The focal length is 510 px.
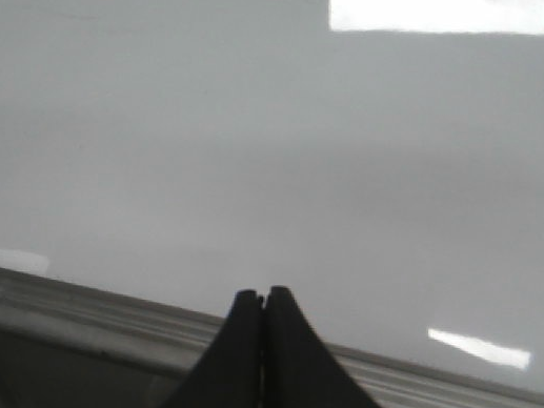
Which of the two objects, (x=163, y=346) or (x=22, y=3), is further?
(x=22, y=3)

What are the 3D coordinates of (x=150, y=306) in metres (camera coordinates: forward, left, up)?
(0.172, 0.040, -0.034)

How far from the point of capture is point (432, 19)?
0.549 feet

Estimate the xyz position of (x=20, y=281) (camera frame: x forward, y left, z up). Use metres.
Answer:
(0.182, 0.088, -0.027)

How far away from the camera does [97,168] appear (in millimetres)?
185

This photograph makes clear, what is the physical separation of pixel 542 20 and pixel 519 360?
0.344ft

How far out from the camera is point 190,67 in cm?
18.1

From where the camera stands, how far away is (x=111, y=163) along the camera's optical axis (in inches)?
7.25

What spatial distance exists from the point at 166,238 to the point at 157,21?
0.257ft

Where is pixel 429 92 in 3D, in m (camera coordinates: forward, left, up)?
(0.166, -0.051, 0.036)

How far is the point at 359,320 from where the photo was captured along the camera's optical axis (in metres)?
0.164

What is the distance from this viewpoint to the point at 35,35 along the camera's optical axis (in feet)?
0.637

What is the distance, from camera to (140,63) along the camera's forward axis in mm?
185

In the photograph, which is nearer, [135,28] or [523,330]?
[523,330]

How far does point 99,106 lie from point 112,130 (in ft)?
0.035

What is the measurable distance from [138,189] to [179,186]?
0.015 meters

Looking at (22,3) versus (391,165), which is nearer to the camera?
(391,165)

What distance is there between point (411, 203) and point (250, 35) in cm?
8.0

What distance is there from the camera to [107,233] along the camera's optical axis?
0.596 ft

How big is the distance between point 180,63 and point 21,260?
91 millimetres

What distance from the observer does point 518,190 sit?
160mm
